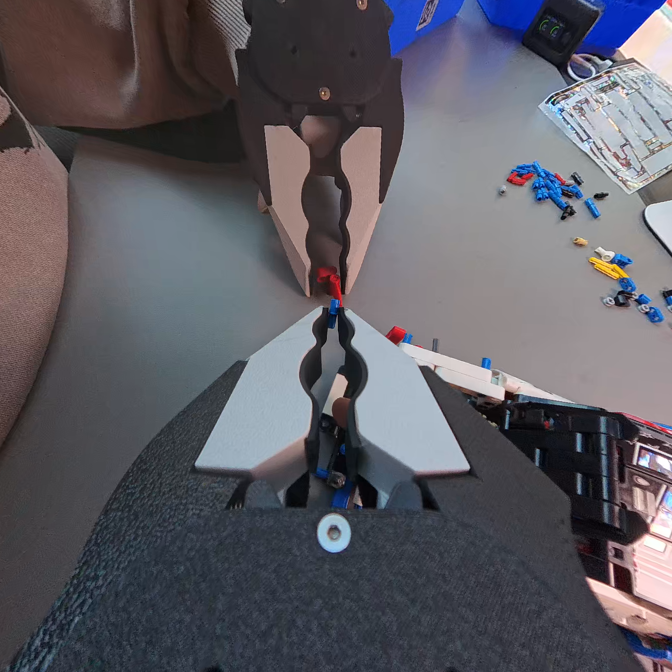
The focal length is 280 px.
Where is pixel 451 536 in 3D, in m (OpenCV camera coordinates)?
(0.020, 0.035, 0.049)

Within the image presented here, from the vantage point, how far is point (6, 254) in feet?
0.498

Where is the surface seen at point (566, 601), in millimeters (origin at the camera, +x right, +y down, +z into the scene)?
(37, 42, 45)

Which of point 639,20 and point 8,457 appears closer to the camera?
point 8,457

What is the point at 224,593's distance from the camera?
0.140 feet

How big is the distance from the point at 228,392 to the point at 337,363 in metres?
0.116

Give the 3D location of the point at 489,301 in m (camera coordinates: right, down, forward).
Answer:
(0.129, -0.029, 0.238)

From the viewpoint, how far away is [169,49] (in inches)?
8.11

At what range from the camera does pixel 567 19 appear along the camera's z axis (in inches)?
15.21

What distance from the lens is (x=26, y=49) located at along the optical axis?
18.9cm

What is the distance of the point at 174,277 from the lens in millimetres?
196

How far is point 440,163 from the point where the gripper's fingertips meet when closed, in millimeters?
242

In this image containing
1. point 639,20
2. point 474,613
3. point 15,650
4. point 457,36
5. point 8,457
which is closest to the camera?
point 474,613

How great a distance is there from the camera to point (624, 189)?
1.099 ft

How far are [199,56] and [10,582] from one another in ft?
1.096

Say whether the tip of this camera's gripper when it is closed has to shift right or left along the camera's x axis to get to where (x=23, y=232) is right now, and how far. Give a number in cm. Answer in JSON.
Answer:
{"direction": "left", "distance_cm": 17.9}

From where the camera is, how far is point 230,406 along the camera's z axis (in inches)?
3.11

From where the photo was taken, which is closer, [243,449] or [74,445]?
[243,449]

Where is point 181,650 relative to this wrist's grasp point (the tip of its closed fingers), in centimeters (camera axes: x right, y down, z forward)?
(-2.1, 5.7, -11.5)

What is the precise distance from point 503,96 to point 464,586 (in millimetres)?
513

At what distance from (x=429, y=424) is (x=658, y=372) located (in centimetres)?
30.3

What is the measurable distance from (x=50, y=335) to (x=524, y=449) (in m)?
0.266

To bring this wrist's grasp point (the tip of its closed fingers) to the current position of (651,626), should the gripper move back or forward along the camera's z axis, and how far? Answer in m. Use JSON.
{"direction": "back", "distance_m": 0.030}

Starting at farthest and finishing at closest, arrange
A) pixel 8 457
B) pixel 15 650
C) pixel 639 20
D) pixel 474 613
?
pixel 639 20, pixel 8 457, pixel 15 650, pixel 474 613

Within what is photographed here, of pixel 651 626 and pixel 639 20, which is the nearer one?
pixel 651 626

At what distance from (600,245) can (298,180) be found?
319 millimetres

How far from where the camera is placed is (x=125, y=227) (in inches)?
8.00
